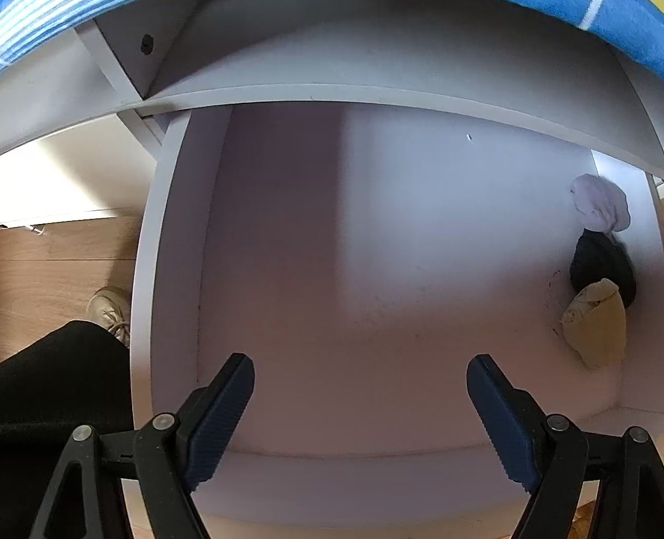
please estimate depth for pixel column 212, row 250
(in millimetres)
The camera is 245 mm from pixel column 212, row 250.
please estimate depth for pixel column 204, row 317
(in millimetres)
The camera is 234 mm from pixel column 204, row 317.
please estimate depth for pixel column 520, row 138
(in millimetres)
The camera is 265 mm from pixel column 520, row 138.
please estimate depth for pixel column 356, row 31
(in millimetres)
The camera is 170 mm from pixel column 356, row 31.
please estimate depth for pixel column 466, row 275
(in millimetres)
The camera is 240 mm from pixel column 466, row 275.
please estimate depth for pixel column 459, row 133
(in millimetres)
The camera is 265 mm from pixel column 459, row 133.
